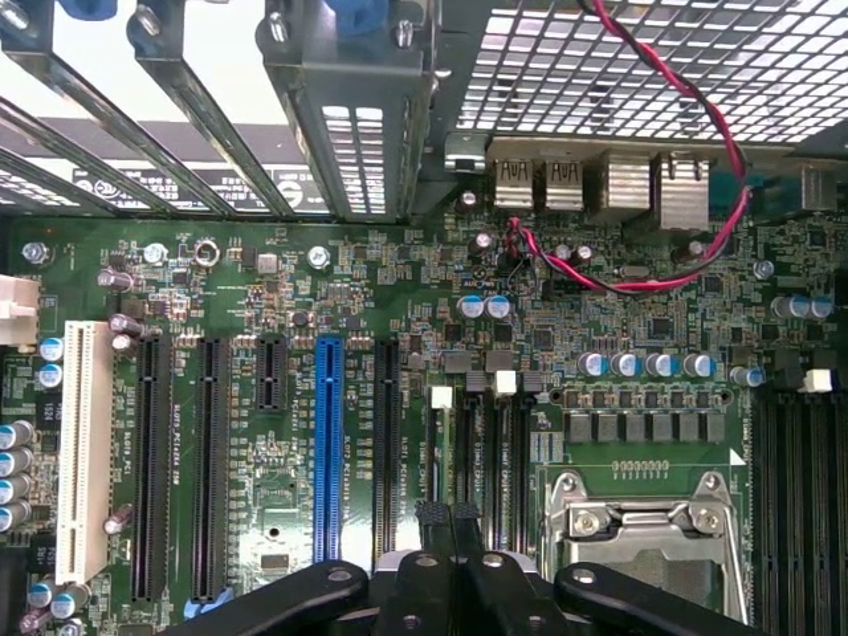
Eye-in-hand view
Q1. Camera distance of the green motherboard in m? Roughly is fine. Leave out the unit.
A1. 0.19

